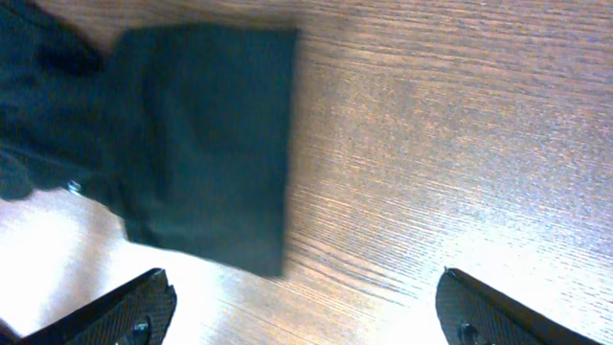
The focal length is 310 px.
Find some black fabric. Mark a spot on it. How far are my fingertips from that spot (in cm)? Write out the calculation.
Where the fingertips would meet: at (303, 285), depth ~ 9.5 cm
Black fabric: at (154, 125), depth ~ 29.6 cm
Ahead = object depth - fingertip depth = 29.6 - 9.5 = 20.1 cm
Right of the fingertips ~ -14.2 cm
Down from the fingertips ~ -7.9 cm
Total distance = sqrt(ahead**2 + right**2 + down**2) = sqrt(20.1**2 + (-14.2)**2 + (-7.9)**2) = 25.8 cm
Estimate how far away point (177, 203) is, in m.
0.303
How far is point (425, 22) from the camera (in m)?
0.200
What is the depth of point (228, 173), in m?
0.276
